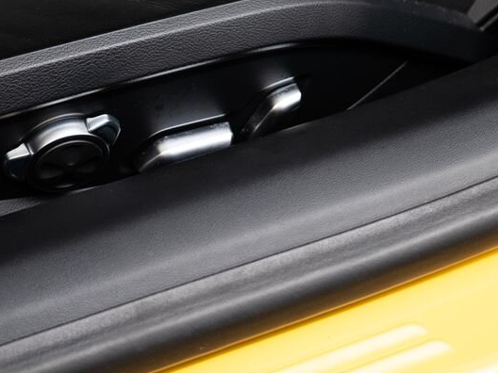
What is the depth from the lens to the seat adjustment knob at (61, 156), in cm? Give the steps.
Edge pixels: (4, 157), (119, 136)
Actual size parallel to the image plane ≈ 7.3 cm
Size in pixels = sqrt((119 - 4)^2 + (157 - 136)^2) = 117 px
Focal length ≈ 1100 px
Depth = focal length * actual size / size in pixels = 1100 * 7.3 / 117 = 68.6 cm
